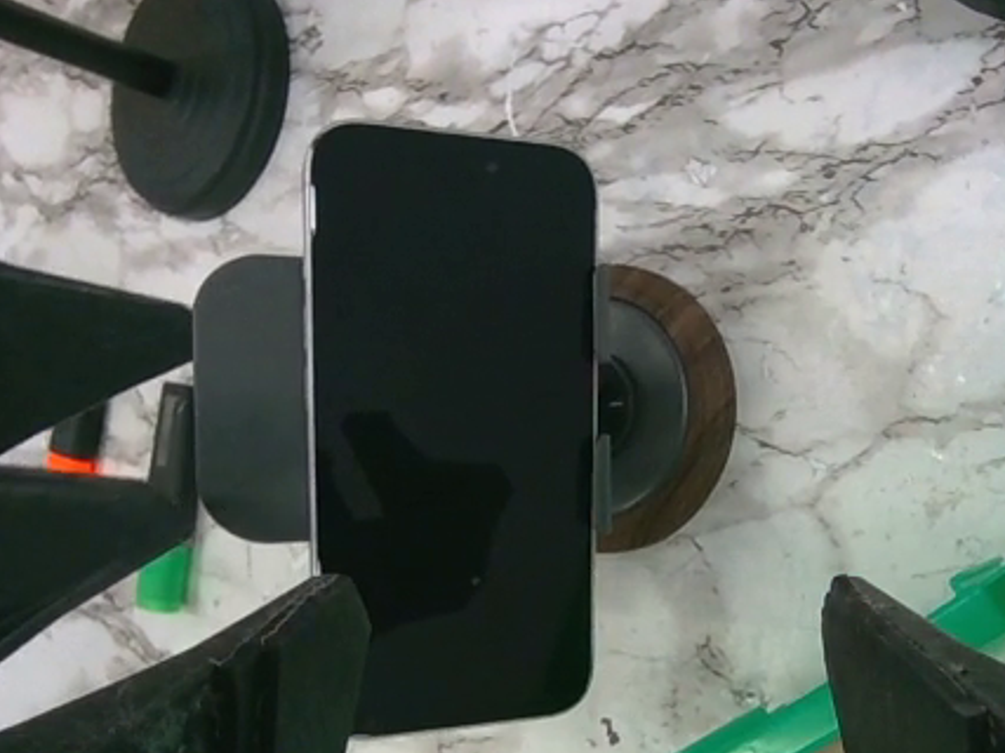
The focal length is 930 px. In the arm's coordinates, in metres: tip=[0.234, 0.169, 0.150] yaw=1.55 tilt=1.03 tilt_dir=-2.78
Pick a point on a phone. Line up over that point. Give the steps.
Phone: at (453, 243)
Where the gripper would land: (860, 566)
Offset right in the image ≈ -0.064 m
Offset up in the image ≈ 0.080 m
Image right, in the arm's axes = (cos(yaw), sin(yaw)) = (cos(1.55), sin(1.55)) = (0.021, 1.000)
Image up, in the arm's axes = (-sin(yaw), cos(yaw)) = (-1.000, 0.021)
Move = offset right * image right + offset up * image up = -0.064 * (0.021, 1.000) + 0.080 * (-1.000, 0.021) = (-0.081, -0.062) m
Target = tip + move = (0.234, 0.169) + (-0.081, -0.062) = (0.153, 0.107) m
Distance to move = sqrt((-0.081)^2 + (-0.062)^2) = 0.102 m
Lined up to begin with (within 0.02 m)? 0.102 >= 0.02, so no
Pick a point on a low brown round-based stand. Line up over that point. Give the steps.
Low brown round-based stand: at (667, 380)
Where the gripper would land: (860, 566)
Offset right in the image ≈ -0.054 m
Offset up in the image ≈ 0.057 m
Image right, in the arm's axes = (cos(yaw), sin(yaw)) = (cos(1.55), sin(1.55)) = (0.021, 1.000)
Image up, in the arm's axes = (-sin(yaw), cos(yaw)) = (-1.000, 0.021)
Move = offset right * image right + offset up * image up = -0.054 * (0.021, 1.000) + 0.057 * (-1.000, 0.021) = (-0.058, -0.053) m
Target = tip + move = (0.234, 0.169) + (-0.058, -0.053) = (0.176, 0.116) m
Distance to move = sqrt((-0.058)^2 + (-0.053)^2) = 0.079 m
Lined up to begin with (within 0.02 m)? 0.079 >= 0.02, so no
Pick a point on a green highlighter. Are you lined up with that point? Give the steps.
Green highlighter: at (175, 462)
Where the gripper would land: (860, 566)
Offset right in the image ≈ -0.307 m
Offset up in the image ≈ 0.045 m
Image right, in the arm's axes = (cos(yaw), sin(yaw)) = (cos(1.55), sin(1.55)) = (0.021, 1.000)
Image up, in the arm's axes = (-sin(yaw), cos(yaw)) = (-1.000, 0.021)
Move = offset right * image right + offset up * image up = -0.307 * (0.021, 1.000) + 0.045 * (-1.000, 0.021) = (-0.051, -0.306) m
Target = tip + move = (0.234, 0.169) + (-0.051, -0.306) = (0.183, -0.137) m
Distance to move = sqrt((-0.051)^2 + (-0.306)^2) = 0.310 m
Lined up (within 0.02 m)? 0.310 >= 0.02, so no
